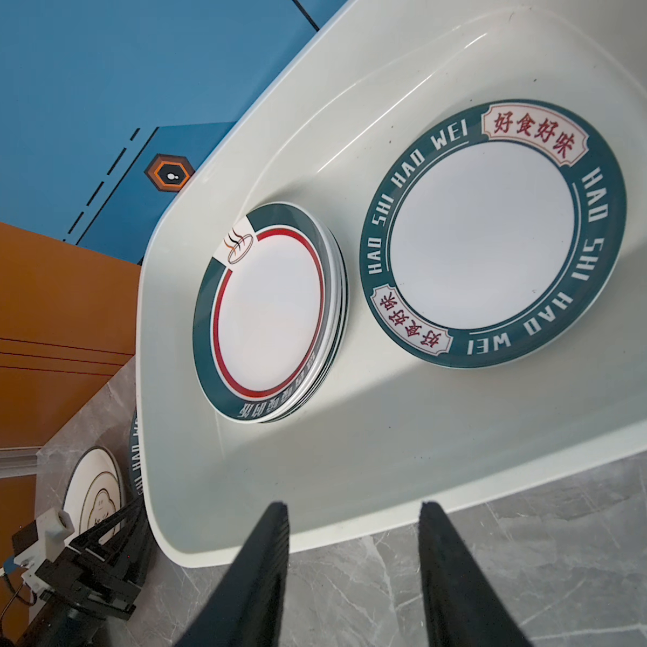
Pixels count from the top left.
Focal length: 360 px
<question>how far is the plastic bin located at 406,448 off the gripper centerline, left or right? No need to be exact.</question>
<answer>0.04 m right, roughly.</answer>
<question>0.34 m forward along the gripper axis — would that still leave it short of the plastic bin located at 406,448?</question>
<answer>no</answer>
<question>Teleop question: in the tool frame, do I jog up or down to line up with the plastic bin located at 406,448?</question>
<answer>It's down.</answer>
